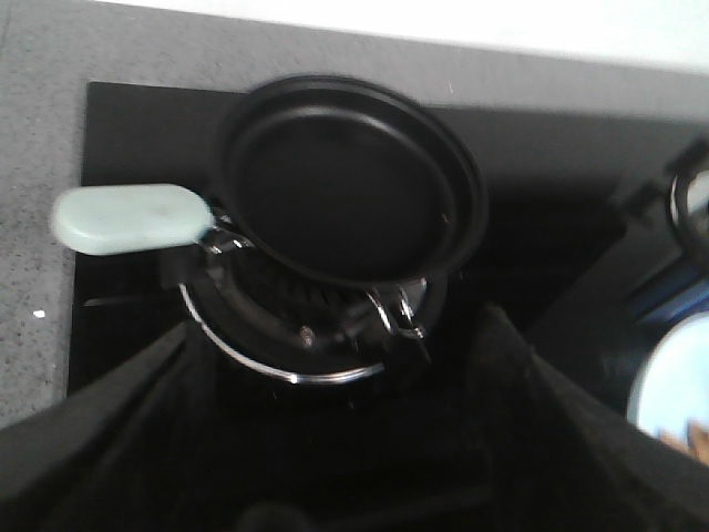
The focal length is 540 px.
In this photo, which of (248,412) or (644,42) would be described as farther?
(644,42)

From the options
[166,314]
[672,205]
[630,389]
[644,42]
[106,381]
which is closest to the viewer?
[106,381]

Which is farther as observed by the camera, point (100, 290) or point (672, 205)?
point (672, 205)

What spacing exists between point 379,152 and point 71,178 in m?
0.210

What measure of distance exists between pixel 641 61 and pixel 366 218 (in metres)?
0.550

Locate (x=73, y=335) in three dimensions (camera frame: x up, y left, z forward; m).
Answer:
(-0.053, 0.160, 0.312)

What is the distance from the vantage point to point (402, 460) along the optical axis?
319 millimetres

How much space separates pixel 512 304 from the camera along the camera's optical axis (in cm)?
40.5

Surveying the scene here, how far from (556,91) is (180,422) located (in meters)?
0.601

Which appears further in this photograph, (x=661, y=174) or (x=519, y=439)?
(x=661, y=174)

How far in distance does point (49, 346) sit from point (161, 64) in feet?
0.837

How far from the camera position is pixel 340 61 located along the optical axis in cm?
52.6

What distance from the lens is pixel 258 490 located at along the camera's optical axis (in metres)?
0.290

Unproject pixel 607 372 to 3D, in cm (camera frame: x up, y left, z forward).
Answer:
(-9.4, -18.0, 39.2)

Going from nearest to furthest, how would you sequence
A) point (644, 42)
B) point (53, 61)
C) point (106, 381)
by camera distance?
point (106, 381) → point (53, 61) → point (644, 42)

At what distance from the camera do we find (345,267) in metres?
0.305

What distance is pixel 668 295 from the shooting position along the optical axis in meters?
0.451

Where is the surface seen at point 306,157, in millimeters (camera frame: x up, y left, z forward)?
(53, 31, 346)

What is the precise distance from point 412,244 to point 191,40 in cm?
29.8

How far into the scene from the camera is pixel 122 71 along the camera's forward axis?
1.447 ft

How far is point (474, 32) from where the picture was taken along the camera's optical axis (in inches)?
23.33

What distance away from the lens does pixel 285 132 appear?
34.8cm

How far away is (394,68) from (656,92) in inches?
13.51
